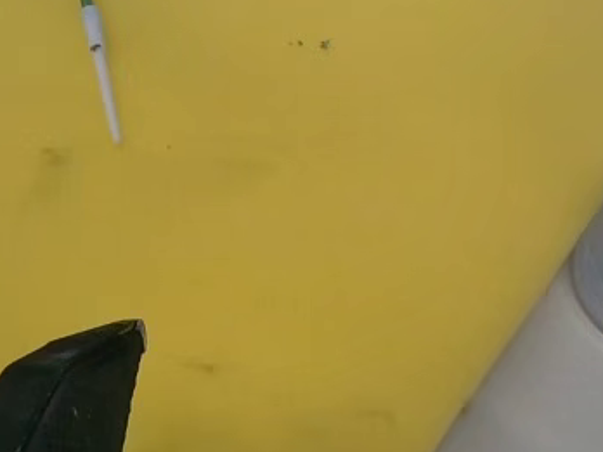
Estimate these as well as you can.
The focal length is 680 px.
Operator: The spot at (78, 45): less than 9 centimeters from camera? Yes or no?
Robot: No
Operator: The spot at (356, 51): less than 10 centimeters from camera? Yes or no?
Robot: No
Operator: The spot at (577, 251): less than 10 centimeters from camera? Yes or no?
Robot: No
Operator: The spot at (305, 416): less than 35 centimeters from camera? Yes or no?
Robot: Yes
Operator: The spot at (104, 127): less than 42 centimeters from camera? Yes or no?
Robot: Yes
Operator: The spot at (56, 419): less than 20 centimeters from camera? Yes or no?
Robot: Yes
